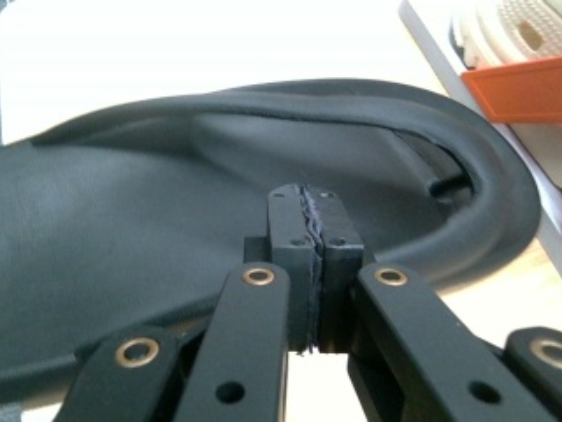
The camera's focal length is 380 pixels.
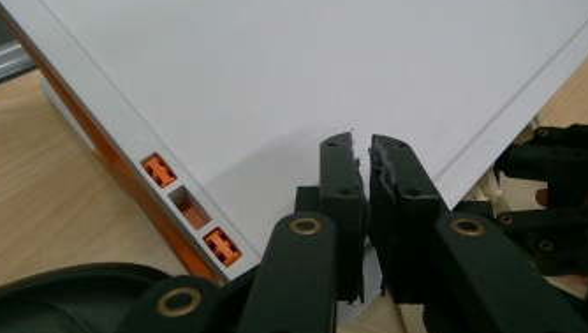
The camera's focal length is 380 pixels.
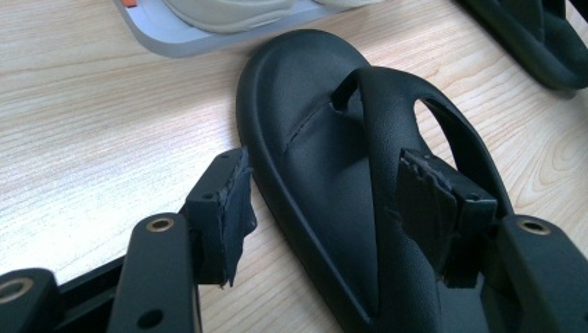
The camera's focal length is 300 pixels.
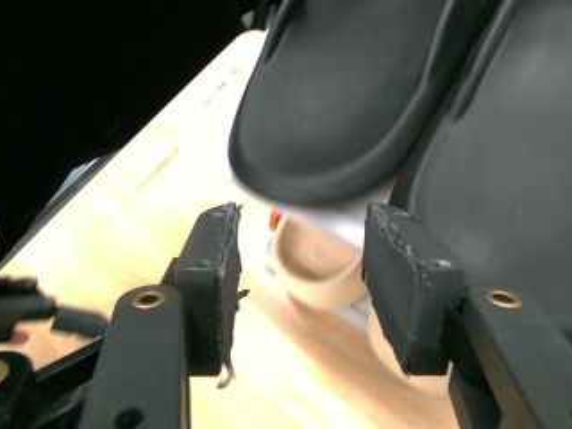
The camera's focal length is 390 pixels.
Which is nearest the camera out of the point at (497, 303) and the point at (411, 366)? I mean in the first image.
point at (411, 366)
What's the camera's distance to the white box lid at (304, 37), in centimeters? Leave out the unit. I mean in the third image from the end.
13.2
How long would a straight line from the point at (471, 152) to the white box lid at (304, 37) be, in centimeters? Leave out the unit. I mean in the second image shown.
6.9
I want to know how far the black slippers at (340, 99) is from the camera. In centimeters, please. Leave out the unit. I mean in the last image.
20.3
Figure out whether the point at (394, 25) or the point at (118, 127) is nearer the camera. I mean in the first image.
point at (118, 127)
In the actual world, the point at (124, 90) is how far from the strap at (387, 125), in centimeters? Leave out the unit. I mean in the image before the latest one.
14.1
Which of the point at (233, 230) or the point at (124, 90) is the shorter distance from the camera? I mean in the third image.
point at (233, 230)
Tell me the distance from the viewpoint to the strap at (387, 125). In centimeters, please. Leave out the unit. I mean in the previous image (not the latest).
14.2
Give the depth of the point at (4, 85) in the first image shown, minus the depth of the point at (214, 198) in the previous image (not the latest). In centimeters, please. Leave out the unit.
9.8
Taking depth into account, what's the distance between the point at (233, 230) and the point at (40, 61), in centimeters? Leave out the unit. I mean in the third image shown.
15.3
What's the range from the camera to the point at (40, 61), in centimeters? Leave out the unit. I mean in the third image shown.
15.5
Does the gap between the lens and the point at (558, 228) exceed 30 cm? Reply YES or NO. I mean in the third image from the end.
NO
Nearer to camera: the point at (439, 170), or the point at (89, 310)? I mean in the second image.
point at (439, 170)
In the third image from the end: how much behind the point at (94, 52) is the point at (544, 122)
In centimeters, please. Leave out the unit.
24.5
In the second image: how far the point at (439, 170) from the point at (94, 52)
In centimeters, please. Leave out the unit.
10.8
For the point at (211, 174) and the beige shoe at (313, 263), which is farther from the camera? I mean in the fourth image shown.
point at (211, 174)
